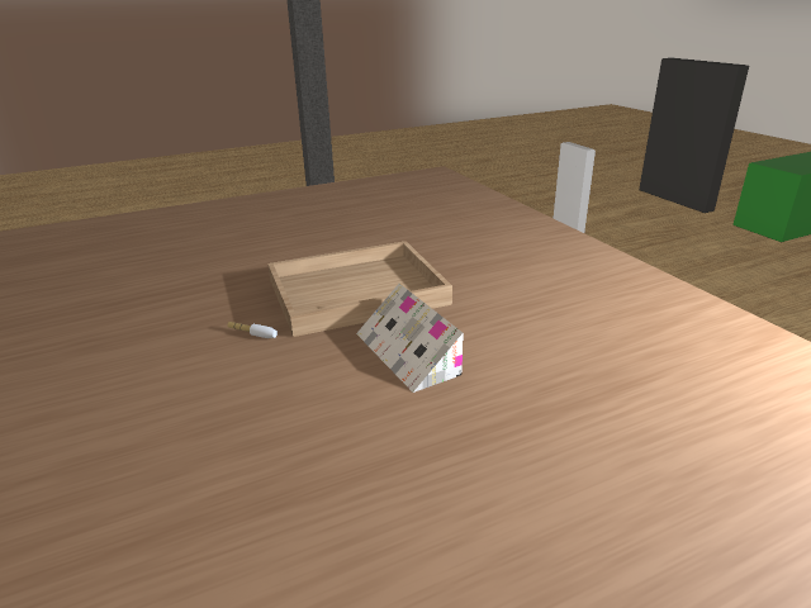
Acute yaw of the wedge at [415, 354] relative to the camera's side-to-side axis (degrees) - 61°
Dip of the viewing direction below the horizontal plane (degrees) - 28°
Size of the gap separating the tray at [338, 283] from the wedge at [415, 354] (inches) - 0.4 inches
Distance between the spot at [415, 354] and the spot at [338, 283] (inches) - 7.6 inches
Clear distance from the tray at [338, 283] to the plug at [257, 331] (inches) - 0.6 inches
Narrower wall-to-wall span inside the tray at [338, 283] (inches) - 5.1 inches
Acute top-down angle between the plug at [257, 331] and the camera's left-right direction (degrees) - 22°
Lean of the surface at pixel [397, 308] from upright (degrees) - 49°
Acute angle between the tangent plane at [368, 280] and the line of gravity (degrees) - 90°
